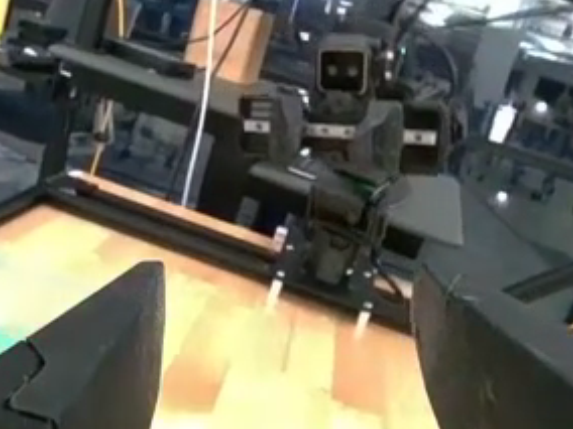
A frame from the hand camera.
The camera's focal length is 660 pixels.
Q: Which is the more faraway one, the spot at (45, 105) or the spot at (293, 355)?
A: The spot at (45, 105).
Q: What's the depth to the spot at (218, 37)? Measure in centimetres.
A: 135.4 centimetres.
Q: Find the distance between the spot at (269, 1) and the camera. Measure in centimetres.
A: 142.3 centimetres.
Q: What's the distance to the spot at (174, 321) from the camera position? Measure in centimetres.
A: 63.8 centimetres.
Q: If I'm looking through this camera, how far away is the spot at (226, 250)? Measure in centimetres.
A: 84.4 centimetres.
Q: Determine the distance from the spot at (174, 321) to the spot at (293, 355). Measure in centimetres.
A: 12.2 centimetres.
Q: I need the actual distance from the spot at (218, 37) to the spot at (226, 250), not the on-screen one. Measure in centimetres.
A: 66.4 centimetres.
